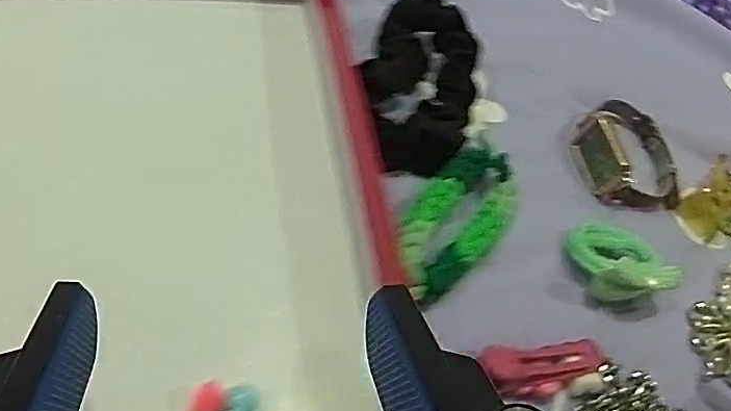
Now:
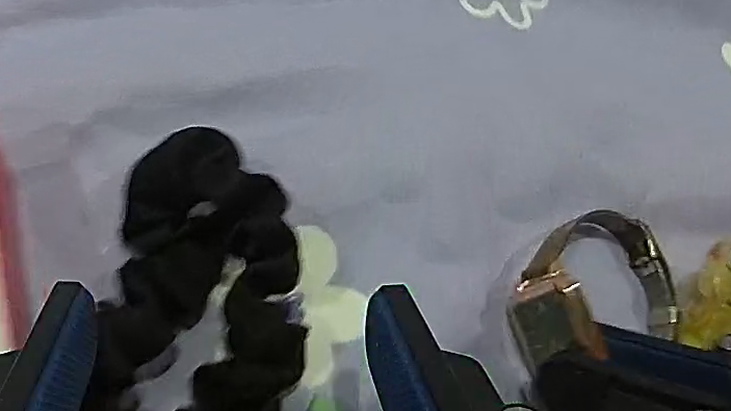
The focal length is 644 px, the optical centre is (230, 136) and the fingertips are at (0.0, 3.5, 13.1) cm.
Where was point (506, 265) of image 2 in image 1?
[572, 121]
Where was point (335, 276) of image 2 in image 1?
[486, 94]
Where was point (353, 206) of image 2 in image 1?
[497, 66]
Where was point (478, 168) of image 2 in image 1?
[564, 73]
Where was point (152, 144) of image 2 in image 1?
out of view
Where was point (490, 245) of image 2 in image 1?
[567, 109]
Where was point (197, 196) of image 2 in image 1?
[424, 25]
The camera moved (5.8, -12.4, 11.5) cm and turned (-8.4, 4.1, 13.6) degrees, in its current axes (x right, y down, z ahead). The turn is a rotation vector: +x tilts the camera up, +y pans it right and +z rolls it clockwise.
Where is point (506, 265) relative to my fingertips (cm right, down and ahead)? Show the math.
Same point in image 1: (572, 121)
Lens distortion: too large to triangulate
Depth by eye ≈ 17.2 cm
Right of the camera ≈ 8.0 cm
Down from the camera ≈ 3.8 cm
From the fingertips = (right, down, depth) - fingertips = (8.0, 3.8, 17.2) - (0.0, 3.5, 13.1) = (8.0, 0.3, 4.1) cm
Between the fingers? no
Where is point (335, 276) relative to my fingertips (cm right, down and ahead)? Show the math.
Same point in image 1: (486, 94)
Lens distortion: large, but it has little effect on this depth
With the camera's turn undone = (486, 94) rotated by (8.4, -4.1, -13.6) degrees = (412, -54)
Parallax in y = -54 - 276 = -330 px
Pixels from centre = -54 - 136 = -190 px
Depth = (focal length × move down - pixels from centre × move ahead) / parallax = (644 × (-12.4) - (-190) × 11.5) / (-330) = (-7985.6 - (-2185)) / (-330) = -5800.6 / (-330) = 17.6 cm
Right of the camera = (x - centre x) × depth / focal length = (335 - 230) × 17.6 / 644 = 2.9 cm
Down from the camera = (y - centre y) × depth / focal length = (276 - 136) × 17.6 / 644 = 3.8 cm
From the fingertips = (right, down, depth) - fingertips = (2.9, 3.8, 17.6) - (0.0, 3.5, 13.1) = (2.9, 0.3, 4.5) cm
Between the fingers? no
